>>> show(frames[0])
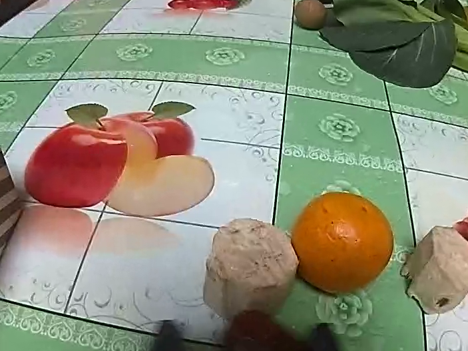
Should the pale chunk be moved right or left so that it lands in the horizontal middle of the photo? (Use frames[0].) left
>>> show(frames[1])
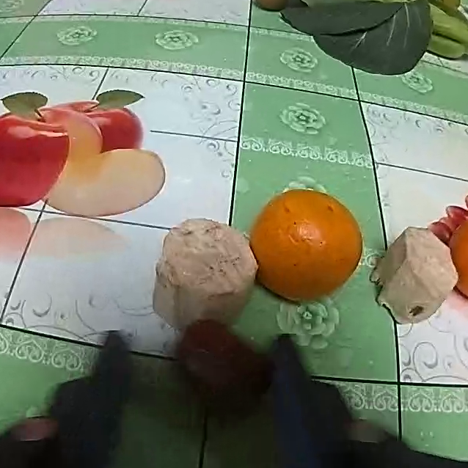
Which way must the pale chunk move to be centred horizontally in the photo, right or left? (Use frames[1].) left
